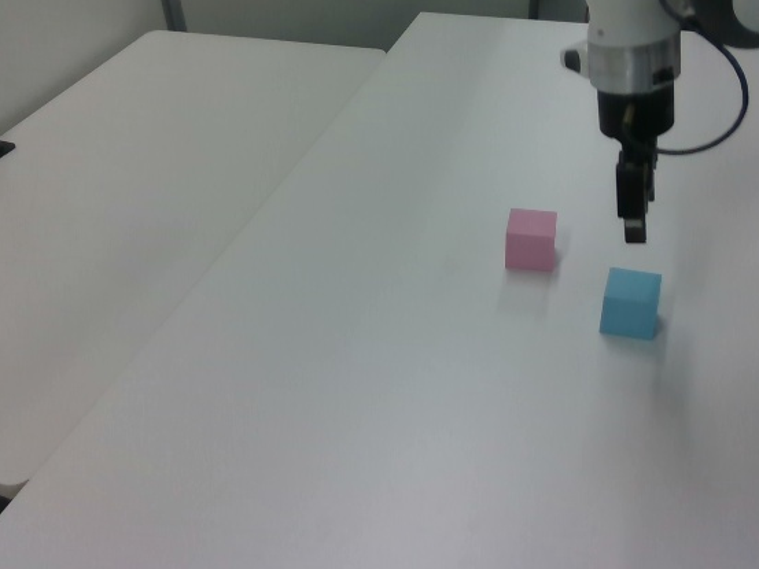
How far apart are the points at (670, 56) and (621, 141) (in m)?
0.097
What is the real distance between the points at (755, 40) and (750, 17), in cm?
2.8
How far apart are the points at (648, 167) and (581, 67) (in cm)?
12.5
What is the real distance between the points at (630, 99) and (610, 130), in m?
0.040
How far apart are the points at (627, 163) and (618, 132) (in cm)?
3.5
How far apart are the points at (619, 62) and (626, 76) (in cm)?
1.5
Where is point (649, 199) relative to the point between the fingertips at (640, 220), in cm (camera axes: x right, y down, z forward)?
2.1, -2.4, 3.0
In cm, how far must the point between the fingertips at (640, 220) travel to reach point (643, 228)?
5.4
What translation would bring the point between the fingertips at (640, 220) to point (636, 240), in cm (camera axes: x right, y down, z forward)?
-2.0, 2.3, -4.8
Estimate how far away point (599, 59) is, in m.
0.821
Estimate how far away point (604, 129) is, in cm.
86.8
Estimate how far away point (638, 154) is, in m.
0.853
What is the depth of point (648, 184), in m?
0.868
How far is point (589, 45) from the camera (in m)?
0.830
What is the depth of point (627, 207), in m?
0.863
